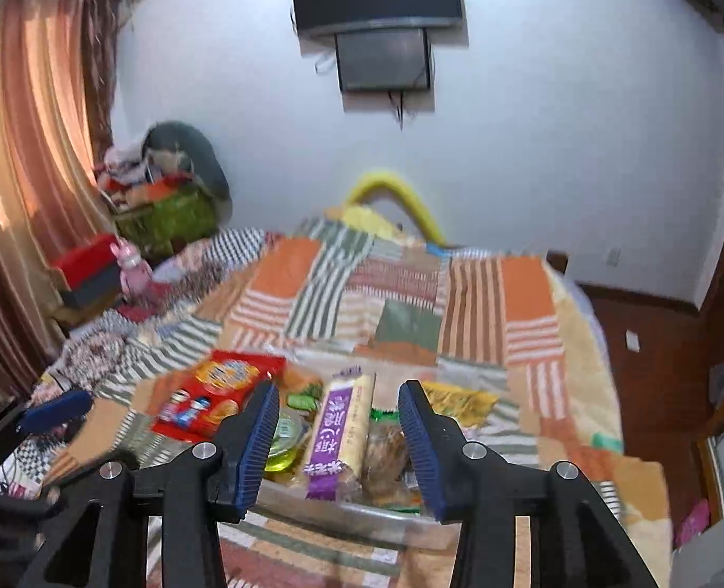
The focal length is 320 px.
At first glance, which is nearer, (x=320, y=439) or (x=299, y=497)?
(x=299, y=497)

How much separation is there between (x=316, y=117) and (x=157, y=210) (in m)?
0.884

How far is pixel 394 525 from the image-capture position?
0.190 m

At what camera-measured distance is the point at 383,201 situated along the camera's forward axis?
151.7cm

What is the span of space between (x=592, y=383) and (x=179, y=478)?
538mm

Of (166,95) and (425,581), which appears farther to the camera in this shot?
(166,95)

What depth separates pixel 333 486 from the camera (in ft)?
0.606

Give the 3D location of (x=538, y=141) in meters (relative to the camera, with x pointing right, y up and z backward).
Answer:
(0.801, 0.687, -1.181)

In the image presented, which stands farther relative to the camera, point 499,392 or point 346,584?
point 499,392

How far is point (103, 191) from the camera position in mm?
1317

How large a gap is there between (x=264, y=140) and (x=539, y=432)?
1.646 m

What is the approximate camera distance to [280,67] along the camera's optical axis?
48.94 inches

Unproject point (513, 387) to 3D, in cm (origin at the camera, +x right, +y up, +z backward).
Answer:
(23.6, -13.9, -44.5)

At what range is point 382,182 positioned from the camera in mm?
1449

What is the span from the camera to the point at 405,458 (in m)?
0.222

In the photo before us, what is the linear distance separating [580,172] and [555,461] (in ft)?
4.790

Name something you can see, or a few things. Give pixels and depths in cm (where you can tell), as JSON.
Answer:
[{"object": "red snack bag", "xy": [211, 397], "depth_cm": 24.8}, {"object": "purple-and-cream cracker pack", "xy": [340, 436], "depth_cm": 21.1}, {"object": "patchwork quilt", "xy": [399, 298], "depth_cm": 59.4}, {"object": "wooden floor", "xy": [654, 340]}, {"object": "yellow packet", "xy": [458, 399], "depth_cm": 23.8}, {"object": "brown pastry pack", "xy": [386, 453], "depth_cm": 21.8}]

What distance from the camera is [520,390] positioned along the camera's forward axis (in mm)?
438
